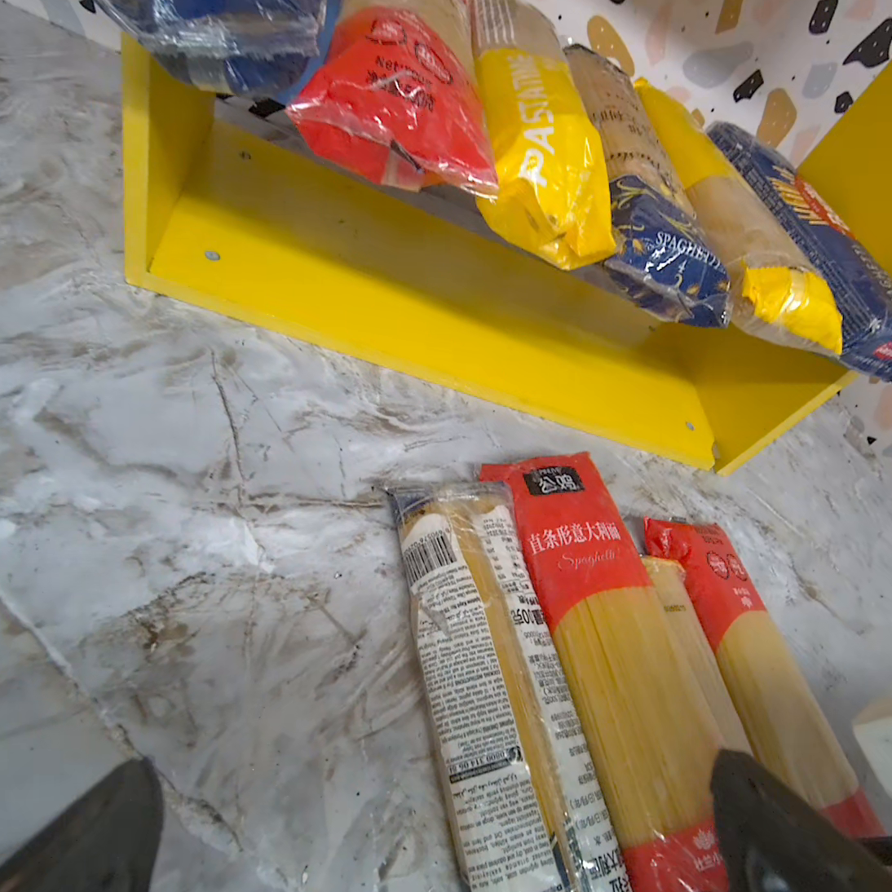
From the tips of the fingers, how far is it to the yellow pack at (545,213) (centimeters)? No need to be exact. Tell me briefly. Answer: About 24 centimeters straight-line.
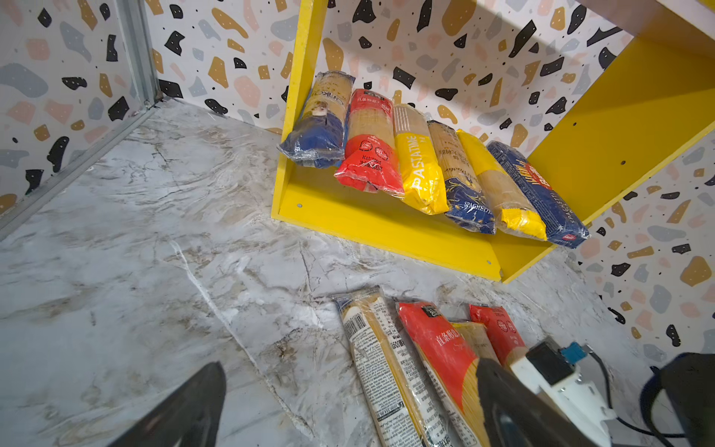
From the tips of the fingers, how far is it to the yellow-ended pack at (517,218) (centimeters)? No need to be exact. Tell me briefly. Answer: About 38 centimeters straight-line.
